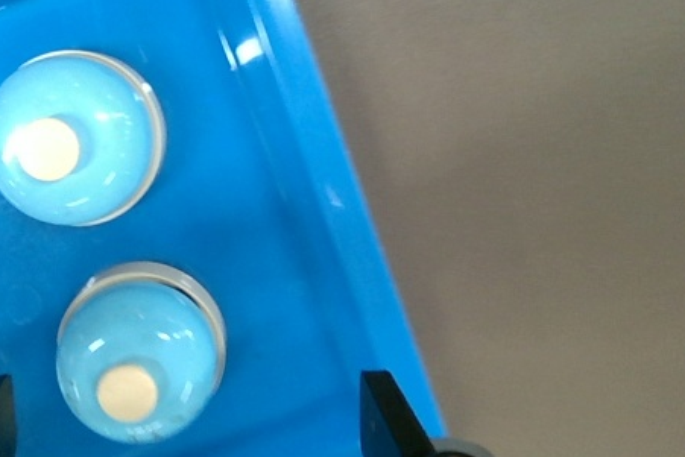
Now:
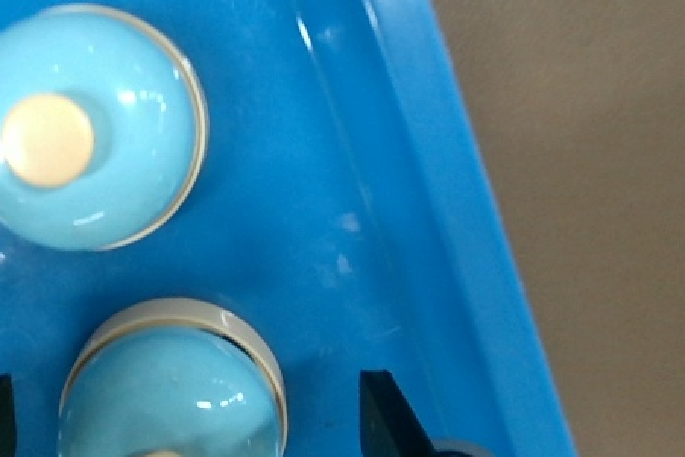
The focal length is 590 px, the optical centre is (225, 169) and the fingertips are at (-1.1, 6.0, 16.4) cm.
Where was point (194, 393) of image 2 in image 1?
[155, 327]
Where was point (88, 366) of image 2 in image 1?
[79, 310]
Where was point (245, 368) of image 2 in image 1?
[192, 312]
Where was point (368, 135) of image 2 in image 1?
[279, 140]
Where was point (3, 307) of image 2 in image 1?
[14, 268]
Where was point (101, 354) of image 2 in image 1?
[88, 301]
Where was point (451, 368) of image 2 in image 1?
[343, 315]
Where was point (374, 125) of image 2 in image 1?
[281, 133]
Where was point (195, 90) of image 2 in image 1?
[152, 107]
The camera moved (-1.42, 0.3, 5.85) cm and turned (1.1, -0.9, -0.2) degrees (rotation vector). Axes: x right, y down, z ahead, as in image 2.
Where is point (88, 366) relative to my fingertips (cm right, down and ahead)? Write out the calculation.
Same point in image 1: (79, 310)
Lens distortion: small
With the camera's turn undone = (79, 310) rotated by (-1.1, 0.9, 0.2) degrees = (88, 321)
Parallax in y = 321 - 366 = -45 px
Pixels from centre = 321 - 169 = 152 px
Depth = (focal length * move down - pixels from centre * move ahead) / parallax = (590 * 0.3 - 152 * 5.85) / (-45) = (177 - 889.2) / (-45) = -712.2 / (-45) = 15.8 cm
Right of the camera = (x - centre x) * depth / focal length = (88 - 225) * 15.8 / 590 = -3.7 cm
Down from the camera = (y - centre y) * depth / focal length = (366 - 169) * 15.8 / 590 = 5.3 cm
From the fingertips = (right, down, depth) - fingertips = (-3.7, 5.3, 15.8) - (-1.1, 6.0, 16.4) = (-2.6, -0.7, -0.6) cm
Between the fingers? maybe
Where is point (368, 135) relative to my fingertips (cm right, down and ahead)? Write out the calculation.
Same point in image 1: (279, 140)
Lens distortion: small
With the camera's turn undone = (279, 140) rotated by (-1.1, 0.9, 0.2) degrees = (288, 152)
Parallax in x = 288 - 368 = -80 px
Pixels from centre = 288 - 225 = 63 px
Depth = (focal length * move right - pixels from centre * move ahead) / parallax = (590 * (-1.42) - 63 * 5.85) / (-80) = (-837.8 - 368.55) / (-80) = -1206.35 / (-80) = 15.1 cm
Right of the camera = (x - centre x) * depth / focal length = (368 - 225) * 15.1 / 590 = 3.7 cm
Down from the camera = (y - centre y) * depth / focal length = (135 - 169) * 15.1 / 590 = -0.9 cm
From the fingertips = (right, down, depth) - fingertips = (3.7, -0.9, 15.1) - (-1.1, 6.0, 16.4) = (4.8, -6.9, -1.3) cm
Between the fingers? no
